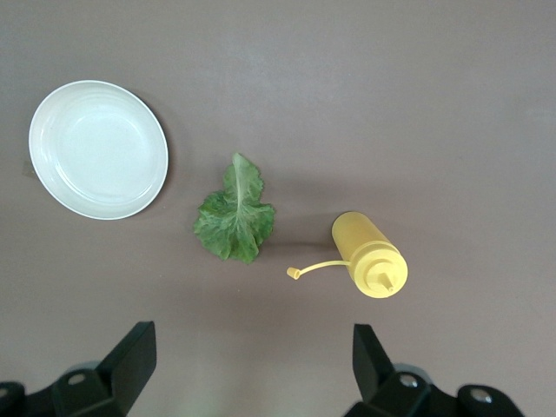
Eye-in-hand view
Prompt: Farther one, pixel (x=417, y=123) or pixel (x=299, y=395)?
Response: Seen from the camera, of pixel (x=417, y=123) and pixel (x=299, y=395) the further one is pixel (x=299, y=395).

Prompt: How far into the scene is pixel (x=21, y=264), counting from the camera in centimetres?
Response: Pixel (x=21, y=264) appears at a camera distance of 54.8 cm.

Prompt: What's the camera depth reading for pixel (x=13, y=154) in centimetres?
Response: The camera is separated from pixel (x=13, y=154) by 50.3 cm.

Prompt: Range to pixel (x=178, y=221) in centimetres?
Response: The range from the camera to pixel (x=178, y=221) is 53.3 cm.

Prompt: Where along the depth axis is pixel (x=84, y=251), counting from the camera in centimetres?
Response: The camera's distance to pixel (x=84, y=251) comes out to 54.4 cm.

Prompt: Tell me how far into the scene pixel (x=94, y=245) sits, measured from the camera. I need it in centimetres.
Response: The estimated depth of pixel (x=94, y=245) from the camera is 54.1 cm.

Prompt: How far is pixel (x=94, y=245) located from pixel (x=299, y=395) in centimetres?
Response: Pixel (x=299, y=395) lies at a distance from pixel (x=94, y=245) of about 44.9 cm.

